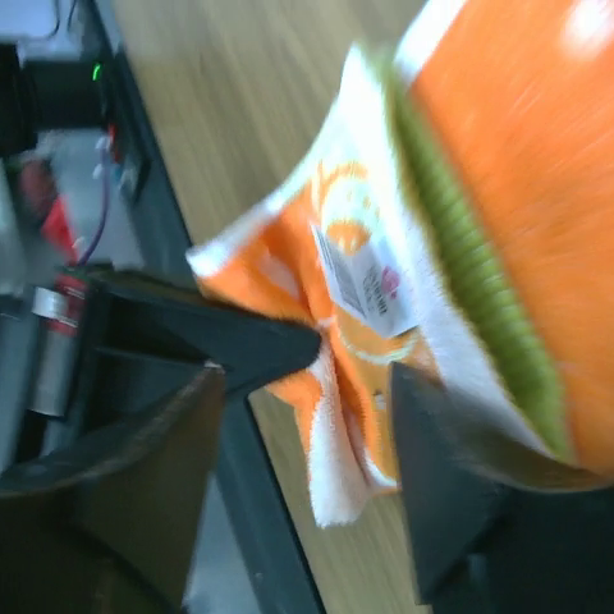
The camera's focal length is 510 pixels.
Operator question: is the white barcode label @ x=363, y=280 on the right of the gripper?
yes

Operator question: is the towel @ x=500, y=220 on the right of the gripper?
yes

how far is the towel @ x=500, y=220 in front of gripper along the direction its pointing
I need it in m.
about 0.012 metres

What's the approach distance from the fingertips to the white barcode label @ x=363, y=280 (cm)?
about 2.5 centimetres

